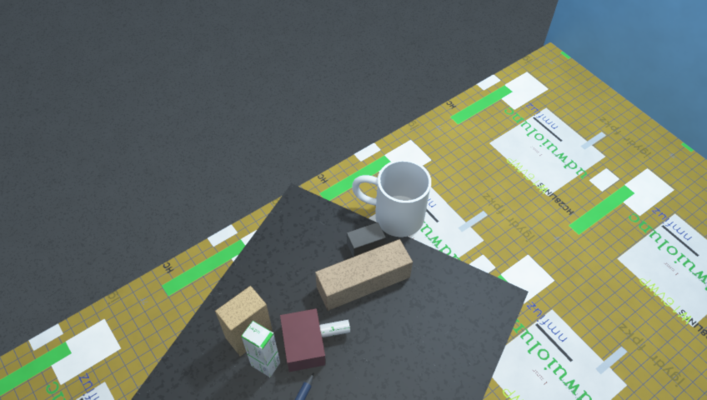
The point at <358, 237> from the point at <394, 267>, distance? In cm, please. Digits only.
7.3
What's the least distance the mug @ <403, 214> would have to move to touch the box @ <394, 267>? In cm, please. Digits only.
3.0
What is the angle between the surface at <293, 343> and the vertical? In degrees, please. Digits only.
90
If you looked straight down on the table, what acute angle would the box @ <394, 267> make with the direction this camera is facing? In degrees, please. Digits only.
65
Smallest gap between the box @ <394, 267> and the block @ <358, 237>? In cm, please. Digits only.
1.8
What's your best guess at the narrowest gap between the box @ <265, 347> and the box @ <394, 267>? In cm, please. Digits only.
9.2
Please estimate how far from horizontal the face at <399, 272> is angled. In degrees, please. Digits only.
89
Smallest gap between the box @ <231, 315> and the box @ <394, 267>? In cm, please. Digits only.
7.6
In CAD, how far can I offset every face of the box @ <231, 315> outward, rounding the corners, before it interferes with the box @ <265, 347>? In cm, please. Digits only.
1.2
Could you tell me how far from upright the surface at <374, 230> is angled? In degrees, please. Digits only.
90
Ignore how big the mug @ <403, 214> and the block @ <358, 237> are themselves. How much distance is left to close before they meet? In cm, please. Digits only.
0.8
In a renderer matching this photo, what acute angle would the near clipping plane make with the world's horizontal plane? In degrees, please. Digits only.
35
